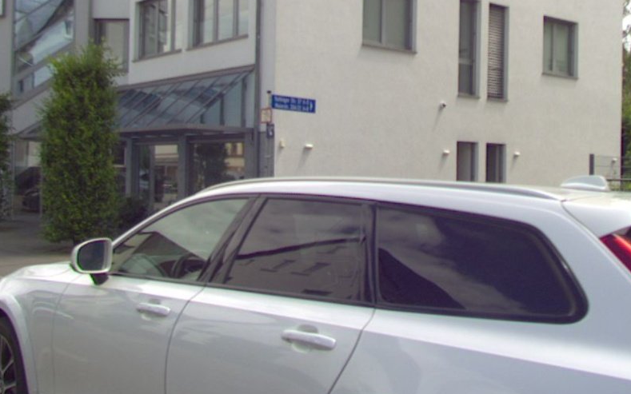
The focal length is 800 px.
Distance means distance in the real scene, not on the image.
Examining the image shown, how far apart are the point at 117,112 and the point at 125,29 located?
10466 mm

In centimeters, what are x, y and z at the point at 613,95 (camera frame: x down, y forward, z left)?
(-302, 2396, -914)

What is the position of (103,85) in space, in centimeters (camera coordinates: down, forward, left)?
(-221, 1626, 427)

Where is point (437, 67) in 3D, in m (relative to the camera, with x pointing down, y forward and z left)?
(-3.07, 19.19, -3.01)

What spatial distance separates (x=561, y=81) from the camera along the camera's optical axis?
22.3m

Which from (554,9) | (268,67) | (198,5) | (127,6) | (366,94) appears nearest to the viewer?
(268,67)

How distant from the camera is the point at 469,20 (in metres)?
20.5

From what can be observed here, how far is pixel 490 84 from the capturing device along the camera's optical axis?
2070 cm

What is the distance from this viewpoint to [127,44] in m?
24.1

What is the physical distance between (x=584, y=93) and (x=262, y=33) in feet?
36.2

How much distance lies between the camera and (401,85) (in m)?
18.5

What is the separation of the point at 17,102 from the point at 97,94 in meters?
9.17

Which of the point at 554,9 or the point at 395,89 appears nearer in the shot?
the point at 395,89

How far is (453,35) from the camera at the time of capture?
64.1 feet

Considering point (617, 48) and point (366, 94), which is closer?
point (366, 94)

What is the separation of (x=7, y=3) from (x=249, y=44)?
1076 cm

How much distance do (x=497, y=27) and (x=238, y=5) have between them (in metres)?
6.85

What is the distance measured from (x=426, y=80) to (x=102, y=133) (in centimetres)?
769

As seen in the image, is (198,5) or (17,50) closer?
(198,5)

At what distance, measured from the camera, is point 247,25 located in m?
17.7

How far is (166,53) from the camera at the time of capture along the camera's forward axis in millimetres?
20584

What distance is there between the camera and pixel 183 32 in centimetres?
1940

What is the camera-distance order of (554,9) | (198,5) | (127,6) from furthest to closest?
(127,6) → (554,9) → (198,5)
